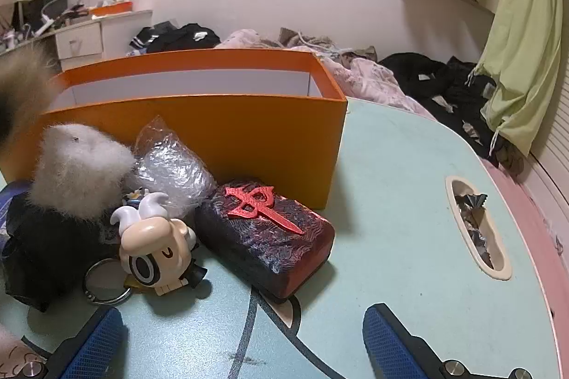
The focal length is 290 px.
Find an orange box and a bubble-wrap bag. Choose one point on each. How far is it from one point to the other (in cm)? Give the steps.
Orange box: at (215, 128), depth ≈ 13.6 cm
Bubble-wrap bag: at (169, 165), depth ≈ 13.5 cm
Offset across the image ≈ 2.9 cm
Depth offset = 13.6 − 13.5 = 0.1 cm
Straight-line distance = √(offset across the image² + depth offset²) = √(2.9² + 0.1²) = 2.9 cm
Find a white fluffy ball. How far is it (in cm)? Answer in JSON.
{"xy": [81, 170], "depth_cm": 11.2}
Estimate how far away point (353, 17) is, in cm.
96.1
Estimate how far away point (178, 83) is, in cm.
23.5
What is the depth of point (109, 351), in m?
0.10
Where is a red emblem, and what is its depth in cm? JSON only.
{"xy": [263, 208], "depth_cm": 12.9}
